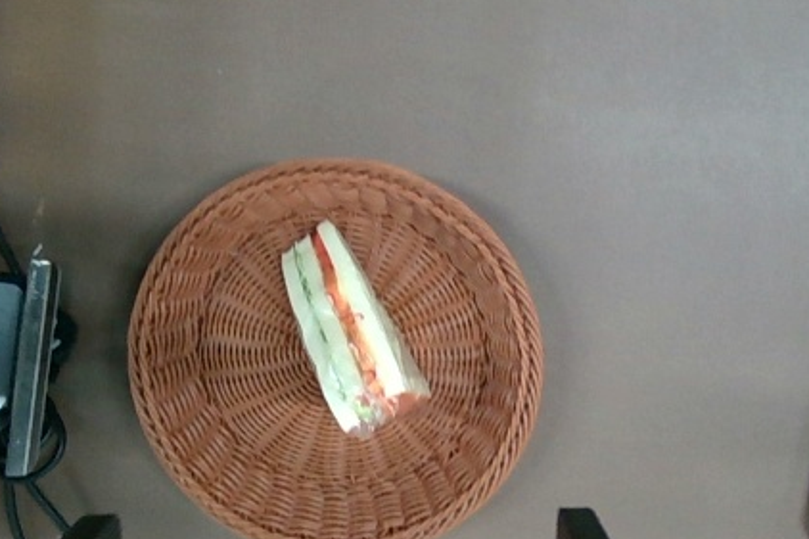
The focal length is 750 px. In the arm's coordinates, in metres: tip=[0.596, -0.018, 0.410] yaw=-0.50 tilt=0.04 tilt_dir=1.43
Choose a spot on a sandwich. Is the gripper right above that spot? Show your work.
Sandwich: pixel (347, 328)
Spot straight below the gripper: (425, 276)
Offset right in the picture ≈ -0.048 m
Offset up in the picture ≈ -0.023 m
Picture right, in the arm's axes = (cos(yaw), sin(yaw)) = (cos(-0.50), sin(-0.50)) = (0.878, -0.479)
Picture up, in the arm's axes = (-sin(yaw), cos(yaw)) = (0.479, 0.878)
Move = offset right · picture right + offset up · picture up = -0.048 · (0.878, -0.479) + (-0.023) · (0.479, 0.878) = (-0.053, 0.003) m
New position = tip + move = (0.596, -0.018) + (-0.053, 0.003) = (0.543, -0.015) m
Distance to move = √((-0.053)² + 0.003²) = 0.053 m
Lined up (within 0.02 m)? 0.053 ≥ 0.02, so no
